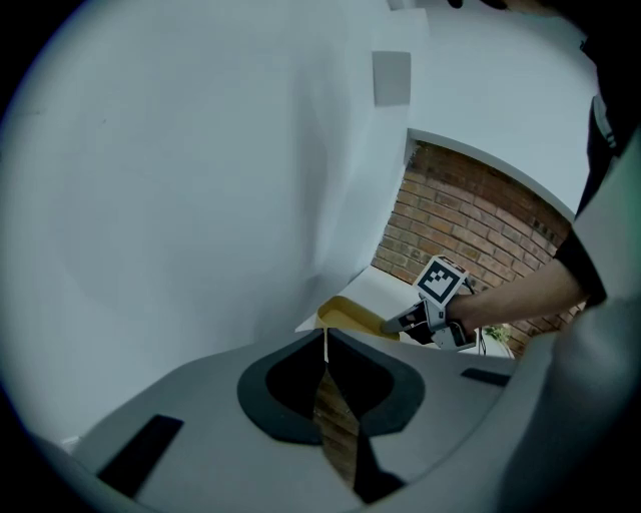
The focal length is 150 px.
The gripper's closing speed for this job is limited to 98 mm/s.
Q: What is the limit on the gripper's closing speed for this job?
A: 98 mm/s
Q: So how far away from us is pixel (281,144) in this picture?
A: 284 mm.
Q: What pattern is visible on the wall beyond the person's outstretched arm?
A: A brick pattern
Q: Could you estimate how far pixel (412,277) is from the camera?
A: 678 mm.
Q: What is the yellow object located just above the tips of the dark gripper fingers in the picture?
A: It is a yellow container resembling a tray or bin.
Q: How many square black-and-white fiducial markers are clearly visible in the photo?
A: There is one such marker visible.
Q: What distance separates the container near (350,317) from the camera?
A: 337 mm.
